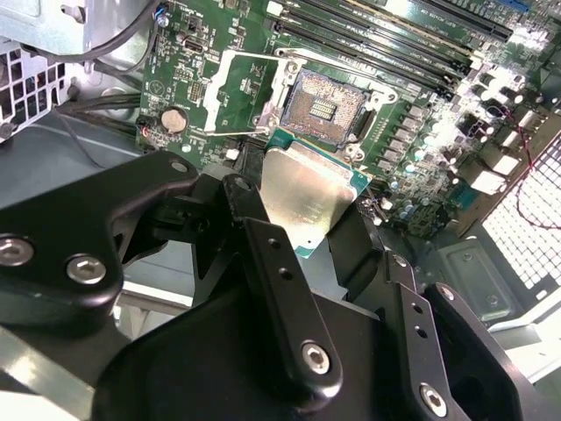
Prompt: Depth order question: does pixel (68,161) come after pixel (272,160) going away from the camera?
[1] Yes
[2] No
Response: 1

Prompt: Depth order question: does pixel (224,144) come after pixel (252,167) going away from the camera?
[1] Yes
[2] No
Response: 1

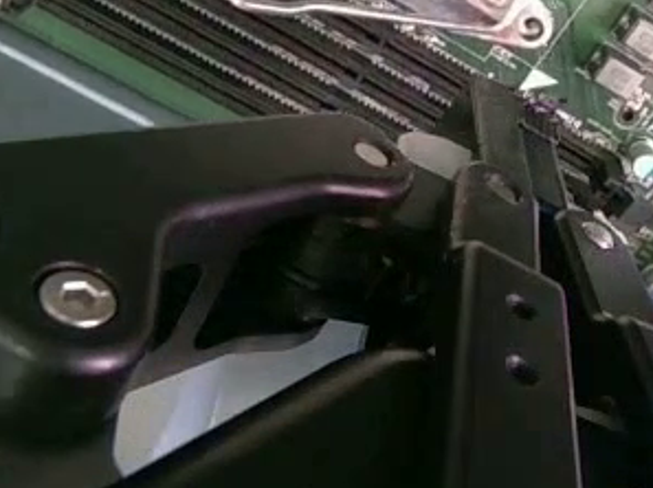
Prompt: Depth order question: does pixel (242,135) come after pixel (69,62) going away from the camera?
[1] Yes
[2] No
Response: 2

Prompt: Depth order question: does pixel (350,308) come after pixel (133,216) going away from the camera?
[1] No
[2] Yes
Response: 2

